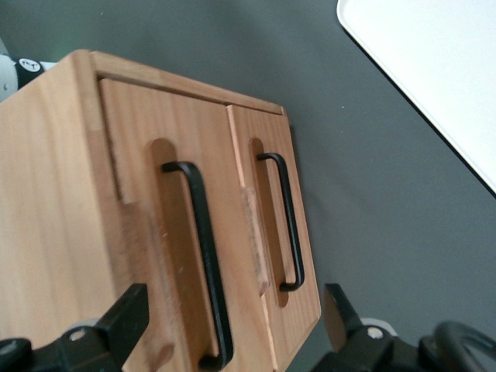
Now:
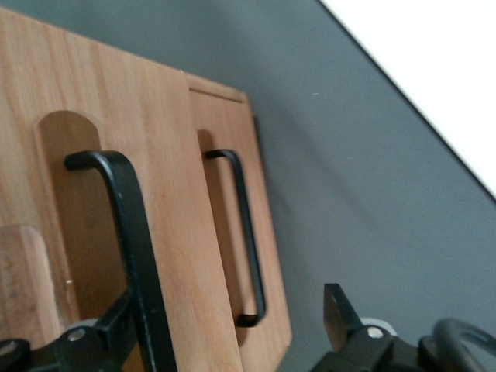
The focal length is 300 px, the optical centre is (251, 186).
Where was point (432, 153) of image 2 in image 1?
[441, 156]
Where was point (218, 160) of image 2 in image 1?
[266, 161]
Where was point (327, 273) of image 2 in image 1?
[352, 257]
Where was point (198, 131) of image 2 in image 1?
[252, 139]
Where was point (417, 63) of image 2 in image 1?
[427, 82]
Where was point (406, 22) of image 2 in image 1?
[418, 49]
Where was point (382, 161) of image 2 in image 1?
[399, 162]
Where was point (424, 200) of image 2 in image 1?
[434, 194]
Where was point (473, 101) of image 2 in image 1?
[475, 113]
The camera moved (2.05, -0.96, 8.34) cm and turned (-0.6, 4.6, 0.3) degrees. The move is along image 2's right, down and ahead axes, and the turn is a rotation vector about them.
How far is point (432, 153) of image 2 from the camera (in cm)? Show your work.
In image 1: (441, 156)
Lens distortion: small
With the camera's turn undone = (441, 156) rotated by (0.6, -4.6, -0.3) degrees = (409, 153)
Parallax in x = 409 − 432 = -23 px
Pixels from centre = 409 − 251 = 158 px
Depth = (focal length × move right − pixels from centre × move ahead) ÷ parallax = (300 × 2.05 − 158 × 8.34) ÷ (-23) = (615 − 1317.72) ÷ (-23) = -702.72 ÷ (-23) = 30.6 cm
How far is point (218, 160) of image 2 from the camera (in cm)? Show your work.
In image 1: (266, 161)
Lens distortion: small
With the camera's turn undone = (266, 161) rotated by (0.6, -4.6, -0.3) degrees = (242, 158)
Parallax in x = 242 − 218 = 24 px
Pixels from centre = 242 − 251 = -9 px
Depth = (focal length × move right − pixels from centre × move ahead) ÷ parallax = (300 × 2.05 − (-9) × 8.34) ÷ 24 = (615 − (-75.06)) ÷ 24 = 690.06 ÷ 24 = 28.8 cm
